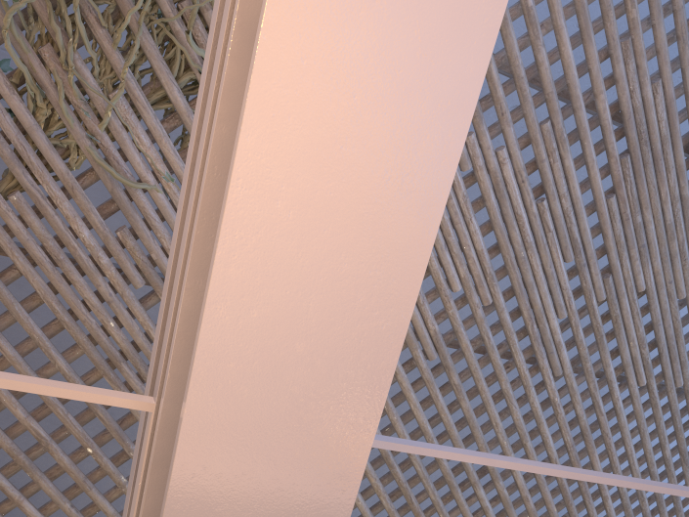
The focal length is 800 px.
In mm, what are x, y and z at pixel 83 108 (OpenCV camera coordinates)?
(-575, -302, 2021)

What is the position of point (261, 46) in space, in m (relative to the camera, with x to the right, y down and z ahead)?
(-0.05, -0.12, 0.55)

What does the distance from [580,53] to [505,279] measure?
98 cm

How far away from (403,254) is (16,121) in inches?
65.0

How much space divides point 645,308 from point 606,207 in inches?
19.3

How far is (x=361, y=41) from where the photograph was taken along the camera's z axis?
566 millimetres

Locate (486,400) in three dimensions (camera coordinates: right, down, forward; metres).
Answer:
(0.47, 0.45, 2.69)

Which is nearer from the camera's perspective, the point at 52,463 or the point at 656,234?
the point at 656,234

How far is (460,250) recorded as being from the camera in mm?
2528

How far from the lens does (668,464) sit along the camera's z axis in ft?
10.4

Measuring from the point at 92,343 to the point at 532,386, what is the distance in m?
1.45

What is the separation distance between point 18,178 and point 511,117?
1.36 metres

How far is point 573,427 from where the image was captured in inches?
117

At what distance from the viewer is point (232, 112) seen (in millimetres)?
627

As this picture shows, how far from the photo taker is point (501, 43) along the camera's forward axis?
387cm

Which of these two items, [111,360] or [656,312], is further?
[656,312]

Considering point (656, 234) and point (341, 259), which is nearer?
point (341, 259)

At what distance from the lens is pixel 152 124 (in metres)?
2.09

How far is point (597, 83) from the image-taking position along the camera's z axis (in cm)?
260

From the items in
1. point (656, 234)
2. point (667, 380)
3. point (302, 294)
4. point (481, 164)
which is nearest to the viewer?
point (302, 294)

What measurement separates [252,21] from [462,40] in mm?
142

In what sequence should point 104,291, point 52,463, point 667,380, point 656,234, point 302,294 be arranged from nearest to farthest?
point 302,294 → point 104,291 → point 656,234 → point 667,380 → point 52,463

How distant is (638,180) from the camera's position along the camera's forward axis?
276 centimetres
